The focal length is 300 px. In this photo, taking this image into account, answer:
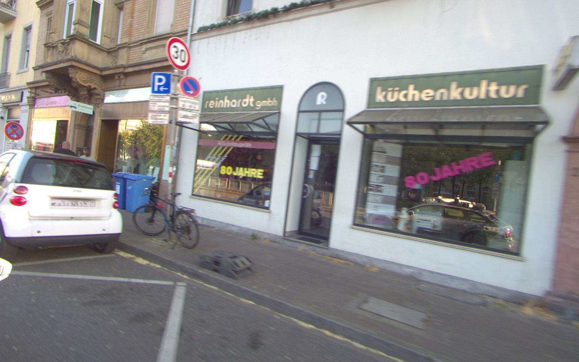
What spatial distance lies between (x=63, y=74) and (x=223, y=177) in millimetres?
8012

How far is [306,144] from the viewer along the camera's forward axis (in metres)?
7.12

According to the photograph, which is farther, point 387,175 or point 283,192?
point 283,192

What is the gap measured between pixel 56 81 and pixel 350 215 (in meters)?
12.3

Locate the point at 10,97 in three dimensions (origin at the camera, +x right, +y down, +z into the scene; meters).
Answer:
(-15.04, -4.74, 15.96)

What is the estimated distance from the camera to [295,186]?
6919 millimetres

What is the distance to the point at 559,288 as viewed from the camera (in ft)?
14.0

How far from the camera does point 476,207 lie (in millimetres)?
9600

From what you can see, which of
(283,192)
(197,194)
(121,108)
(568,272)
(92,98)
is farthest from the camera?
(92,98)

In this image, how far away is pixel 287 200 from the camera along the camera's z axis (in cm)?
675

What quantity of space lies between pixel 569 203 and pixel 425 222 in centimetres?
272

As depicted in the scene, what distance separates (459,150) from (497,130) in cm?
277

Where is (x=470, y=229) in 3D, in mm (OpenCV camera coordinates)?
(5850, 1249, 9659)

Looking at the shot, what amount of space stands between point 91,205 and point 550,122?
6477 millimetres

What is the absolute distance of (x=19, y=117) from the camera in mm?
15211

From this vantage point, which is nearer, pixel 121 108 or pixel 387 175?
pixel 387 175

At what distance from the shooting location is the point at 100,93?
35.9 ft

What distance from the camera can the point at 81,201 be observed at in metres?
4.55

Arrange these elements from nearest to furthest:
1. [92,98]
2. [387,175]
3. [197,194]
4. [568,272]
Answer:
[568,272] → [387,175] → [197,194] → [92,98]

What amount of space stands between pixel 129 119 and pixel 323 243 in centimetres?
769

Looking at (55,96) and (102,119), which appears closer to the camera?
(102,119)

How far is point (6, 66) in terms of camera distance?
55.3 feet

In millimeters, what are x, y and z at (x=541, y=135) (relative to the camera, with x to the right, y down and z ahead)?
(3709, -759, 4408)
